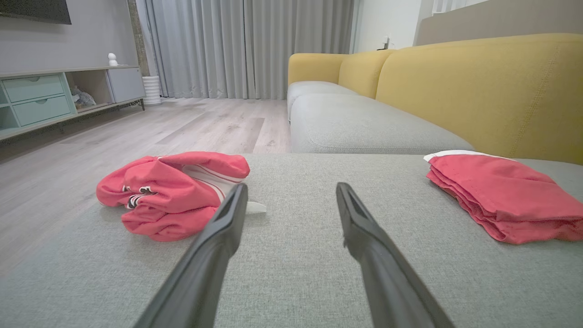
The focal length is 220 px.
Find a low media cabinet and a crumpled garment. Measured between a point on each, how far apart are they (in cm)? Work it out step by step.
Low media cabinet: pixel (46, 96), depth ≈ 147.8 cm
Crumpled garment: pixel (173, 193), depth ≈ 21.4 cm
Difference across the image ≈ 172.6 cm
Depth difference = 147.8 - 21.4 = 126.4 cm
Straight-line distance = √(difference across the image² + depth difference²) = √(172.6² + 126.4²) = 213.9 cm
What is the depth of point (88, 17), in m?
2.144
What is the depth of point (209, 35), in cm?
328.0
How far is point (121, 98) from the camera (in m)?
2.226
